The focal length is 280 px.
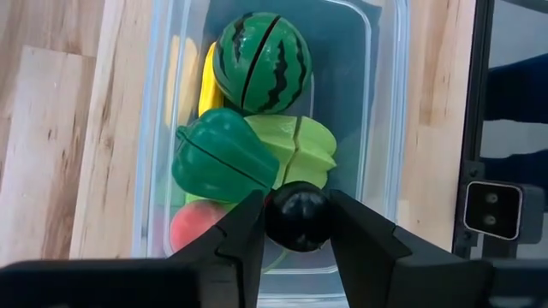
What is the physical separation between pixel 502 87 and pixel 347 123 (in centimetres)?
20.2

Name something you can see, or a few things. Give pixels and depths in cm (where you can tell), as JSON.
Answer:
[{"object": "tupperware", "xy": [383, 128]}, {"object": "dark berry", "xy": [298, 216], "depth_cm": 9.5}]

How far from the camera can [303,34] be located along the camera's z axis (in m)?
0.184

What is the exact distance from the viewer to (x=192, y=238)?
133mm

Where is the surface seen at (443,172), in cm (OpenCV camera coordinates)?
(15.7, 1.5, 25.7)

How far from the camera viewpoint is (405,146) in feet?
0.815

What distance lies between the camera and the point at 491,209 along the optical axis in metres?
0.228

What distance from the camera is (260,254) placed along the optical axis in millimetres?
88

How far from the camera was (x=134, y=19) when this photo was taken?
0.653 ft

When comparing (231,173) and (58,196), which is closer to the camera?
(231,173)

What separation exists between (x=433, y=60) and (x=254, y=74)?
0.193 meters

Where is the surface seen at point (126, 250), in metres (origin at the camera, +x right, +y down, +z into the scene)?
(-0.108, 0.068, 0.199)

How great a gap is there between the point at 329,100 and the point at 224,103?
7.6 cm

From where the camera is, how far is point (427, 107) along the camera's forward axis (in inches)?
9.98

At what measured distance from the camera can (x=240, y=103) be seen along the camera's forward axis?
17.0cm

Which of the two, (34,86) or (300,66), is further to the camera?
(34,86)

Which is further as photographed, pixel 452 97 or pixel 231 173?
pixel 452 97

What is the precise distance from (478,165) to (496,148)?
0.029 metres
